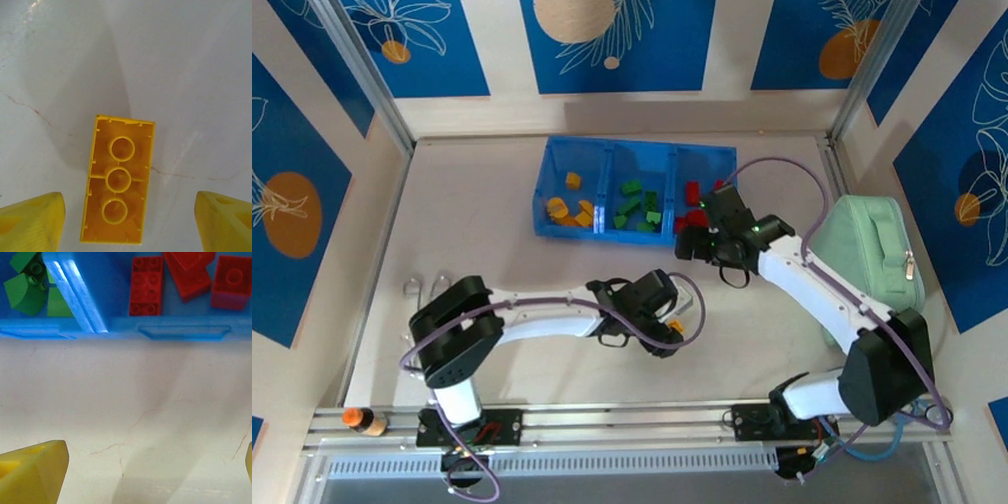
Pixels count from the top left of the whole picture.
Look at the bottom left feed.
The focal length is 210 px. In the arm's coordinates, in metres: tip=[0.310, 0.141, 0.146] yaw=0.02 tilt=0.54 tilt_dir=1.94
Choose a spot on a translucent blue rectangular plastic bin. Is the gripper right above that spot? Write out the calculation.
Translucent blue rectangular plastic bin: at (182, 330)
Going straight down, the gripper lands at: (181, 413)
Gap right in the image ≈ 0.004 m
Gap up in the image ≈ 0.075 m
Image right, in the arm's axes = (cos(yaw), sin(yaw)) = (cos(0.02), sin(0.02)) = (1.000, 0.020)
Image up, in the arm's axes = (-sin(yaw), cos(yaw)) = (-0.020, 1.000)
Move = gap right · image right + gap up · image up = 0.004 · (1.000, 0.020) + 0.075 · (-0.020, 1.000) = (0.003, 0.075) m
Goal = tip + move = (0.310, 0.141) + (0.003, 0.075) = (0.313, 0.216) m
Distance to move = √(0.003² + 0.075²) = 0.075 m
Lined up (within 0.02 m)? 0.075 ≥ 0.02, so no
